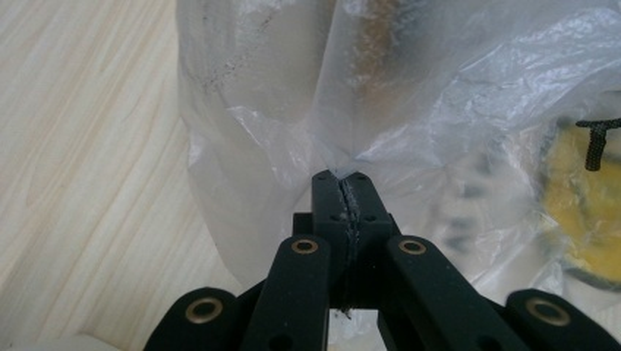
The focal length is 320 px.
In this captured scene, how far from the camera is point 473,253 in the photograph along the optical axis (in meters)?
0.178

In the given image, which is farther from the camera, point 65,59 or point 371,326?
point 65,59

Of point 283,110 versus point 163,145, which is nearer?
point 283,110

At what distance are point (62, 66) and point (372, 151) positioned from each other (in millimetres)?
232

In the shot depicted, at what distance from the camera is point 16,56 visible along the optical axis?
232mm

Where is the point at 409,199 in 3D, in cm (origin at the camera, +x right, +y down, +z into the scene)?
(5.8, 1.4, 18.6)

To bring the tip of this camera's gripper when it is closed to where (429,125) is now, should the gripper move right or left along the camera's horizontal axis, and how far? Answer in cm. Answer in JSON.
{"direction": "right", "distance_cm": 5.4}

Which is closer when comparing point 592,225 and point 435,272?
point 435,272

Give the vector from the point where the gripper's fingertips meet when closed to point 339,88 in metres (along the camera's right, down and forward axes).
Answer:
(0.003, -0.046, 0.027)

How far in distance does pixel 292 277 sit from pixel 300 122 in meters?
0.118

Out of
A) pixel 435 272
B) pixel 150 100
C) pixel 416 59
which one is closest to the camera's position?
pixel 435 272

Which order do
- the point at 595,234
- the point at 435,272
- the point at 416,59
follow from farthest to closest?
the point at 595,234, the point at 416,59, the point at 435,272

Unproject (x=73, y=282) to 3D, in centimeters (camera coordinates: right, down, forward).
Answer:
(-14.3, 6.5, 19.0)

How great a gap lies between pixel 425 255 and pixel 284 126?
0.119 m

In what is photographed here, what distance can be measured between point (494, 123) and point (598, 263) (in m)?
0.092

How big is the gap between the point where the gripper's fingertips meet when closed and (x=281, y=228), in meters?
0.072

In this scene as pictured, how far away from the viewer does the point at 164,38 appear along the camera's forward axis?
22.5cm

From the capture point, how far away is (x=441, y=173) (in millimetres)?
186

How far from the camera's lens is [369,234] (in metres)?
0.082

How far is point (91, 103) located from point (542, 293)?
262mm

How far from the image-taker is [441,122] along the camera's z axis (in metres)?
0.171

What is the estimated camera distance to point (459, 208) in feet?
0.601

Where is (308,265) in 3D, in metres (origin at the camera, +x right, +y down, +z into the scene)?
(-0.001, 0.019, 0.067)

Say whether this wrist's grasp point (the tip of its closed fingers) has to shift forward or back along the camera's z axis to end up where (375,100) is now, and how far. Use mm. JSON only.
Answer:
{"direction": "forward", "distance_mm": 33}

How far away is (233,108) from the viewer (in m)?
0.179

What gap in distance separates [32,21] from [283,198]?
24.2cm

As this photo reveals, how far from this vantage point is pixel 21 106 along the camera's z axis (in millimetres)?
222
